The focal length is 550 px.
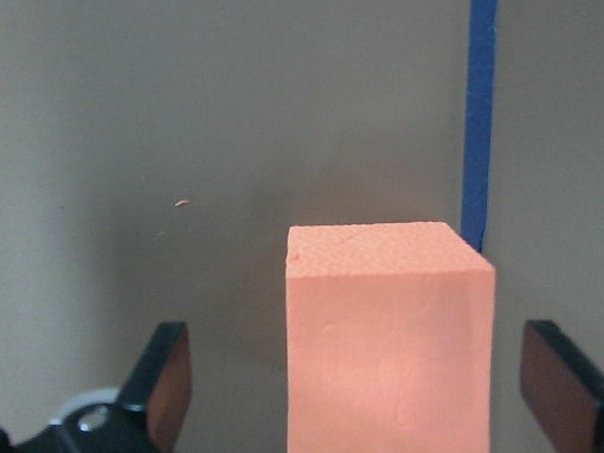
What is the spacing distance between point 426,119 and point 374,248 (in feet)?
0.188

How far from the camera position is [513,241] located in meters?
0.215

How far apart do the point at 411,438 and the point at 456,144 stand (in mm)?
105

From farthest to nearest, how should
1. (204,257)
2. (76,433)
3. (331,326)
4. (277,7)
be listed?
(204,257)
(277,7)
(331,326)
(76,433)

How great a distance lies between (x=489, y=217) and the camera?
213 millimetres

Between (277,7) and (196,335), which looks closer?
(277,7)

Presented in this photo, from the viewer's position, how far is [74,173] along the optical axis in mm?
209

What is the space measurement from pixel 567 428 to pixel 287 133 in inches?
5.20

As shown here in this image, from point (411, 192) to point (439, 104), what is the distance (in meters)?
0.034

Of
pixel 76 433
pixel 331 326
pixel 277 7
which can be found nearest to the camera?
pixel 76 433

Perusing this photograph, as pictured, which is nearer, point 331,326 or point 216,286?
point 331,326

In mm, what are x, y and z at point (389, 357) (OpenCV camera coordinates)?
(25, 38, 161)

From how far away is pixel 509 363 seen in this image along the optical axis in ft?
0.746

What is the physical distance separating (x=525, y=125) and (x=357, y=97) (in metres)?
0.064

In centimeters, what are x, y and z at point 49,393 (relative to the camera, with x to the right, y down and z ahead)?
(-10.2, 6.7, 22.9)

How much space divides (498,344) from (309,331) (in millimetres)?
103

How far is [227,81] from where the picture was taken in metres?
0.201

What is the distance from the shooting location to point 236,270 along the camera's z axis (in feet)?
0.714

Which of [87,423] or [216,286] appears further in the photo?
[216,286]

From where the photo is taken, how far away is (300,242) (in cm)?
19.2

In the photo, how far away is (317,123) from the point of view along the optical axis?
20.5 centimetres

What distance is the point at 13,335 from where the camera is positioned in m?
0.223

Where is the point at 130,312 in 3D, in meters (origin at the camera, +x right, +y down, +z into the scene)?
(-0.067, 0.034, 0.221)
